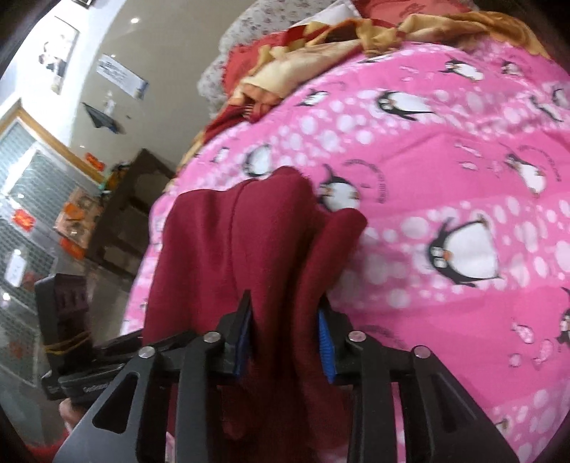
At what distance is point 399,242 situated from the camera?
13.9 centimetres

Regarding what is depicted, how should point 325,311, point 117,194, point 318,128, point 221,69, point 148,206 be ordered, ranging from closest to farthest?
point 325,311 < point 318,128 < point 221,69 < point 117,194 < point 148,206

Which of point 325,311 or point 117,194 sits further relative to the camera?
point 117,194

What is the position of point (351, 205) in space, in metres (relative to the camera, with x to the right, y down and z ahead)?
(0.054, -0.028, 0.175)

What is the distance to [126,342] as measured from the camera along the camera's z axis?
170 mm

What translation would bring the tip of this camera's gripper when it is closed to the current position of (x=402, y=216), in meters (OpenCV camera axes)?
(0.084, -0.054, 0.013)

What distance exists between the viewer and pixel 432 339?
9.9 cm

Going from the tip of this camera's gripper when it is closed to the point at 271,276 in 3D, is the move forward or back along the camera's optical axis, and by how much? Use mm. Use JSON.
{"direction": "back", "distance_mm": 23}

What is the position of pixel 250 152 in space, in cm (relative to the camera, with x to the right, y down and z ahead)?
(-4.8, -12.0, 28.4)

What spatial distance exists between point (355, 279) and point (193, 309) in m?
0.14

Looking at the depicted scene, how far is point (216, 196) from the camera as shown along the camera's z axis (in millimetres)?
215

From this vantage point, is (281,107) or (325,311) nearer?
(325,311)

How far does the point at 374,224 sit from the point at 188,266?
0.17 meters

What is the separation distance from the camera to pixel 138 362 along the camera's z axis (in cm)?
5.7

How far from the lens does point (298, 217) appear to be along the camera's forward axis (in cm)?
12.1

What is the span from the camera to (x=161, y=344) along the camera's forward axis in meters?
0.14

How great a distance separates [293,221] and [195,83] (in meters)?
1.45

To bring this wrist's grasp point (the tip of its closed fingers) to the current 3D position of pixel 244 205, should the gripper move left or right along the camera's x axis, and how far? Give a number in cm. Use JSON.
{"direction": "left", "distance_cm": 3.0}

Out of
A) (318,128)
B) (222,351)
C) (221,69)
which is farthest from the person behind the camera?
(221,69)

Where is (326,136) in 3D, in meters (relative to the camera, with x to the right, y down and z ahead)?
(0.042, -0.104, 0.202)

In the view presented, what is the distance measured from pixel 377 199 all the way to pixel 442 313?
0.321 ft

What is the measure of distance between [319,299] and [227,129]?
39.4 cm

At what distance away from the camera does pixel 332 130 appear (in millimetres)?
198

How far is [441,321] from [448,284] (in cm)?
2.4

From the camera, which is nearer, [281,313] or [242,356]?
[242,356]

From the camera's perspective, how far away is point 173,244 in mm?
200

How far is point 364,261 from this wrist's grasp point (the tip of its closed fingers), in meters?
0.06
